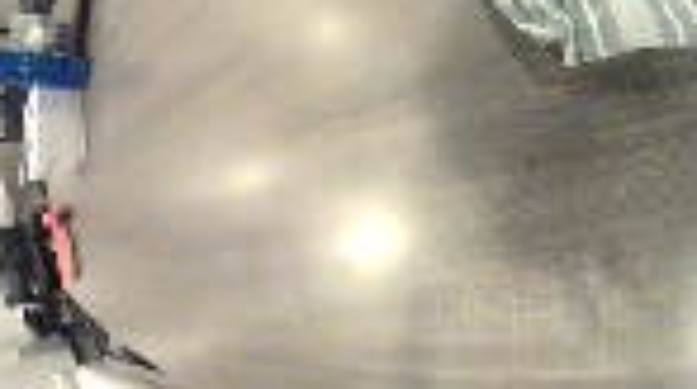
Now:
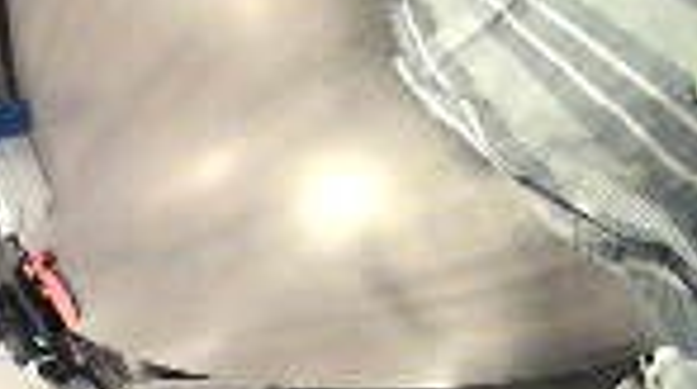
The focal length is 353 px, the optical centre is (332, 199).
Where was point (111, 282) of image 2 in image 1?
[116, 255]
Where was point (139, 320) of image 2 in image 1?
[131, 301]
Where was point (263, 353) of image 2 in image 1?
[240, 374]
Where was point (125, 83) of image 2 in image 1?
[188, 69]
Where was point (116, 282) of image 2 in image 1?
[120, 257]
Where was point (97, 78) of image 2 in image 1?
[163, 57]
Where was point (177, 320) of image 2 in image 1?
[167, 314]
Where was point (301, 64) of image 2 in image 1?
[362, 97]
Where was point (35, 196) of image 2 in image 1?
[71, 151]
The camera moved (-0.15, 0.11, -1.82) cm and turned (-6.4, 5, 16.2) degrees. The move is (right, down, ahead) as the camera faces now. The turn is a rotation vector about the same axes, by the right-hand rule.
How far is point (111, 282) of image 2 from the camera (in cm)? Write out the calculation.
Same point in image 1: (116, 255)
Lens distortion: too large to triangulate
Depth by eye ≈ 59.2 cm
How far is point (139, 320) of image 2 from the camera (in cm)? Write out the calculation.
Same point in image 1: (131, 301)
Lens distortion: too large to triangulate
Depth by eye ≈ 58.0 cm
